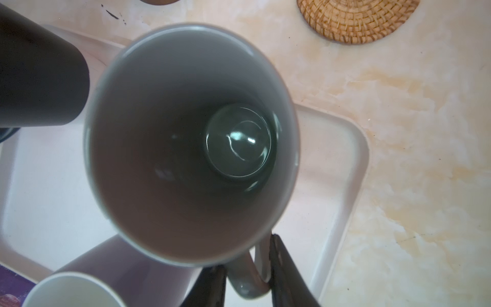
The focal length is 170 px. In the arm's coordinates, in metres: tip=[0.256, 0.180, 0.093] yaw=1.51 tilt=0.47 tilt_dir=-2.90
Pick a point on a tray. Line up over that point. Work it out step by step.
Tray: at (55, 224)
Where the gripper would land: (245, 245)
Gap right in the image ≈ -0.242 m
Gap up in the image ≈ -0.039 m, ignoring height (the point only appears above the landing spot because of the viewpoint)
Image right, in the arm's axes = (cos(yaw), sin(yaw)) = (cos(1.51), sin(1.51)) = (0.061, 0.998)
Image up, in the arm's axes = (-sin(yaw), cos(yaw)) = (-0.998, 0.061)
Move = gap right · image right + gap up · image up = -0.242 · (0.061, 0.998) + (-0.039) · (-0.998, 0.061) = (0.024, -0.244) m
New position = tip + move = (0.256, 0.180) + (0.024, -0.244) = (0.280, -0.064) m
Length of the move = √(0.024² + (-0.244)²) = 0.245 m
Lined up already (within 0.02 m)? 0.245 ≥ 0.02, so no
